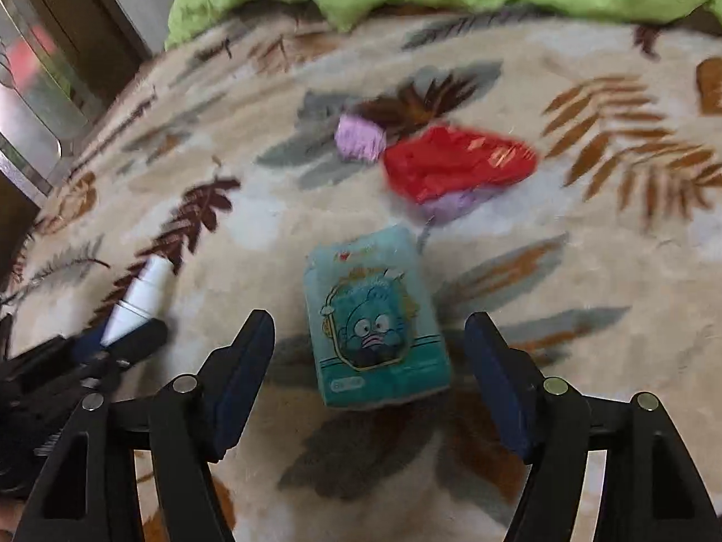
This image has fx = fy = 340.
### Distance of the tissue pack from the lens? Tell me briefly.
Maybe 12 centimetres.

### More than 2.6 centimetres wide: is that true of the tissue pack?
yes

